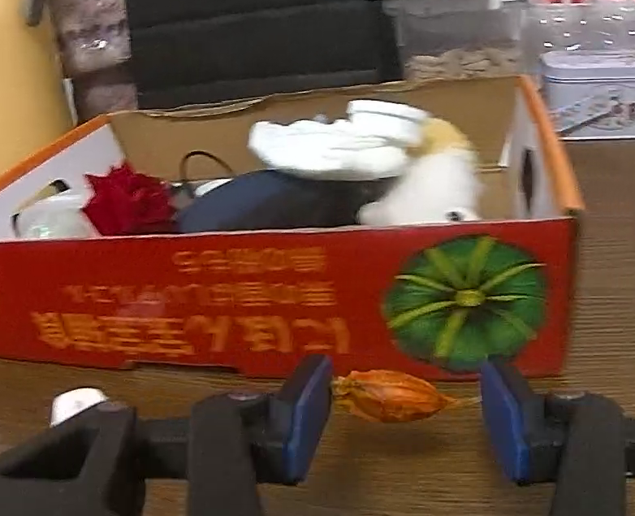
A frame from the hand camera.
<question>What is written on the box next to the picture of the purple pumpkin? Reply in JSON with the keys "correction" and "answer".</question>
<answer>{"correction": "The round pumpkin-like picture on the box is green, not purple.", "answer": "There is Japanese writing next to it, which appears upside down."}</answer>
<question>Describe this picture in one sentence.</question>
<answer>Two gripper fingers with blue pads are on either side of a small orange object on a wooden table, in front of a cardboard box holding assorted items.</answer>
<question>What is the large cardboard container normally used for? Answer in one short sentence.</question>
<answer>It is used for holding and carrying things.</answer>
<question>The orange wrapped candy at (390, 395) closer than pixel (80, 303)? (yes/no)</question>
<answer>yes</answer>
